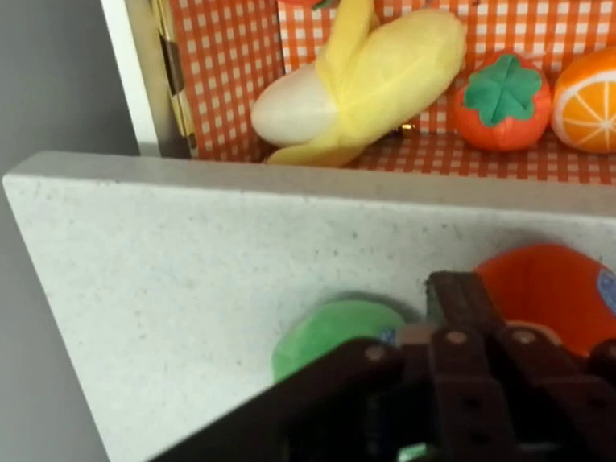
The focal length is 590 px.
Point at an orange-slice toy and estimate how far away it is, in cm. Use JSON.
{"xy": [608, 91], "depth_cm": 29.8}
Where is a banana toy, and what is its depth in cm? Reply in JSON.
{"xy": [382, 71], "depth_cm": 31.0}
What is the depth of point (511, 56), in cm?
32.0
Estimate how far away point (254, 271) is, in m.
0.272
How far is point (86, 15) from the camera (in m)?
0.433
